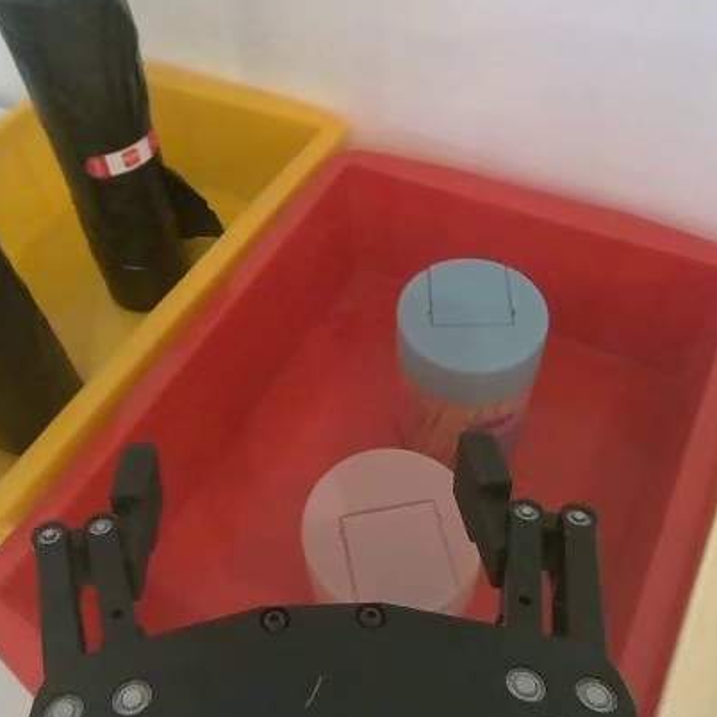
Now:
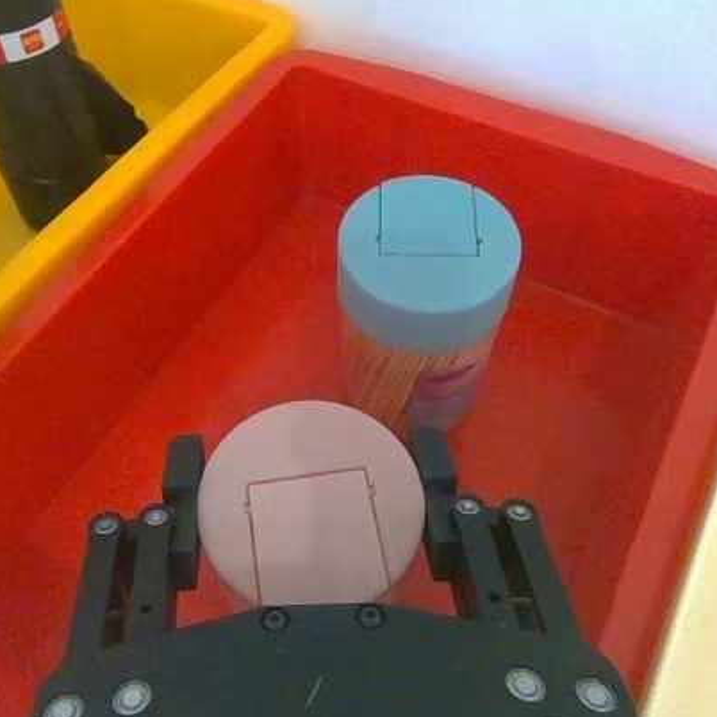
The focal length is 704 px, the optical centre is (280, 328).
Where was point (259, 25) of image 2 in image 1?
[313, 130]
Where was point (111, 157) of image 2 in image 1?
[188, 243]
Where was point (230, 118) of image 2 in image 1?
[296, 212]
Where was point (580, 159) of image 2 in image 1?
[595, 236]
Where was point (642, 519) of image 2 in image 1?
[660, 536]
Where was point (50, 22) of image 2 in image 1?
[145, 141]
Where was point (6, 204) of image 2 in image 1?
[96, 286]
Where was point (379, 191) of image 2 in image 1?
[428, 274]
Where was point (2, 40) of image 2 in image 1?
[107, 158]
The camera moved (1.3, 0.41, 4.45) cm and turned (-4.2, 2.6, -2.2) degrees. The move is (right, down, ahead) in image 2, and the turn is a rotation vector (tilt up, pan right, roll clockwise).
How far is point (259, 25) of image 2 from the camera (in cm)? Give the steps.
Same point in image 1: (313, 130)
Lens distortion: small
Corrected for the turn = (313, 130) rotated by (4.2, -2.6, 2.2) degrees = (290, 74)
Parallax in y = 74 - 25 = 49 px
Pixels from centre = 74 - 328 = -254 px
Depth = (focal length · move down - pixels from centre · move ahead) / parallax = (704 · 0.41 - (-254) · 4.45) / 49 = (288.64 - (-1130.3)) / 49 = 1418.94 / 49 = 29.0 cm
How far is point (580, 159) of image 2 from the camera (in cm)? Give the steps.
Same point in image 1: (595, 236)
Lens distortion: small
Corrected for the turn = (595, 236) rotated by (4.2, -2.6, 2.2) degrees = (565, 197)
Parallax in y = 197 - 159 = 38 px
Pixels from centre = 197 - 328 = -131 px
Depth = (focal length · move down - pixels from centre · move ahead) / parallax = (704 · 0.41 - (-131) · 4.45) / 38 = (288.64 - (-582.95)) / 38 = 871.59 / 38 = 22.9 cm
